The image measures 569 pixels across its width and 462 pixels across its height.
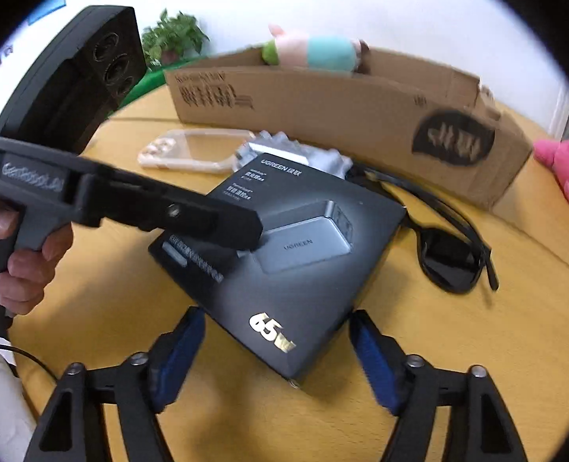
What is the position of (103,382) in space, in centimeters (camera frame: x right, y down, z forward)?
(-6.5, 5.4, 5.6)

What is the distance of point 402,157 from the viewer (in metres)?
0.201

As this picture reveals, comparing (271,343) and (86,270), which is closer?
(271,343)

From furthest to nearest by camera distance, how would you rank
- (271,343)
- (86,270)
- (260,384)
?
(86,270), (260,384), (271,343)

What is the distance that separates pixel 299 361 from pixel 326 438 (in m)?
0.069

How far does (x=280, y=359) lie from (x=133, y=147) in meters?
0.356

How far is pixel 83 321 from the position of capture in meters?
0.142

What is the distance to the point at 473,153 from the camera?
151mm

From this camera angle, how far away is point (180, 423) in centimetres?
10.4

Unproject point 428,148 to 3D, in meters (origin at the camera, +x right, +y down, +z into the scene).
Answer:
(0.126, -0.073, 0.178)

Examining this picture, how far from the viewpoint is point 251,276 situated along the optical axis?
108mm

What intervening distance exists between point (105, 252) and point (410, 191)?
11.40 inches

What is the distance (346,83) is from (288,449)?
0.256 metres

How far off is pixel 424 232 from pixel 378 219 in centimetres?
8.1

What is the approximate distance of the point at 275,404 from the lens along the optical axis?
4.48 inches

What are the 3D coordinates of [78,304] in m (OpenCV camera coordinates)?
(-0.184, 0.063, 0.151)

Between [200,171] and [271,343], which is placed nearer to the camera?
[271,343]

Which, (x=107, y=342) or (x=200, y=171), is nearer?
(x=107, y=342)

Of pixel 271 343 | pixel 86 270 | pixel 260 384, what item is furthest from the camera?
pixel 86 270

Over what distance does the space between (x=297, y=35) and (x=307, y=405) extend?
506 mm

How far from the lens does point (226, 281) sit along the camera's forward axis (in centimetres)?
10.8

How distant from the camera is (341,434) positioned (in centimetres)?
9.8

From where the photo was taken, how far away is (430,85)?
34.8 centimetres
